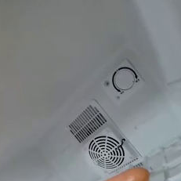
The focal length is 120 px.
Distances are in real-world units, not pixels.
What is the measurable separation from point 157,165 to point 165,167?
0.064 feet

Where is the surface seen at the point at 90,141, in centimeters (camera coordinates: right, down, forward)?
(-0.4, 10.7, 24.2)

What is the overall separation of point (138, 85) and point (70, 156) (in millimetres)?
231

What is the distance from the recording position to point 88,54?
230mm

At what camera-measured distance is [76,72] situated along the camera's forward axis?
0.794 ft

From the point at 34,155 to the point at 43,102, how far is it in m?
0.150

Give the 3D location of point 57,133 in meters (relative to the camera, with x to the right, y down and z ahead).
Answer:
(-0.084, 0.099, 0.285)

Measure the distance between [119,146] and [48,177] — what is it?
0.215 metres

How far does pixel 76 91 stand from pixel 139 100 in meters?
0.126

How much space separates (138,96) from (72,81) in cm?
13.0

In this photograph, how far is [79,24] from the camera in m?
0.229

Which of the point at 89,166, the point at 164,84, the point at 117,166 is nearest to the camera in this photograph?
the point at 164,84

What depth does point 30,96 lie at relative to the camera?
0.876ft

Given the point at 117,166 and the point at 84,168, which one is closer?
the point at 117,166

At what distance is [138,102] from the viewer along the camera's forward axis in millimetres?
199

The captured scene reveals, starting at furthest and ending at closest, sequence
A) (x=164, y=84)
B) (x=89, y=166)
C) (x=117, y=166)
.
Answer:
(x=89, y=166)
(x=117, y=166)
(x=164, y=84)

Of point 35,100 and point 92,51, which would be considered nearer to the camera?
point 92,51

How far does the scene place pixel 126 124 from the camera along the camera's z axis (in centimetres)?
20.9

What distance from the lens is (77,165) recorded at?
0.266m

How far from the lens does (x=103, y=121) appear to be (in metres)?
0.232

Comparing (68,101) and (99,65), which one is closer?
(99,65)

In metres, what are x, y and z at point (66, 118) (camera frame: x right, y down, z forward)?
(-0.054, 0.060, 0.269)

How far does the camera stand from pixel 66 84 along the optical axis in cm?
25.4
